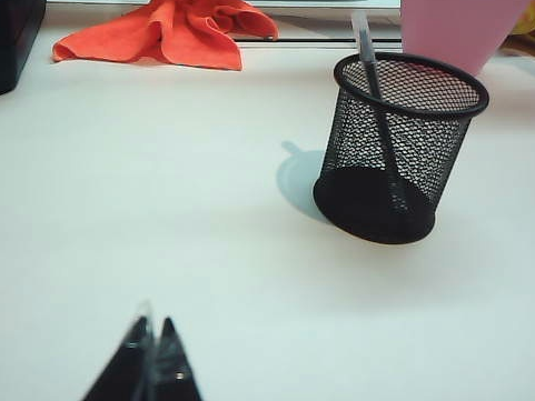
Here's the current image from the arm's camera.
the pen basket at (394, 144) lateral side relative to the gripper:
right
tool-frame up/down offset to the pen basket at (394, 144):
down 7.0 cm
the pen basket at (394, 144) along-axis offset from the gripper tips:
19.5 cm
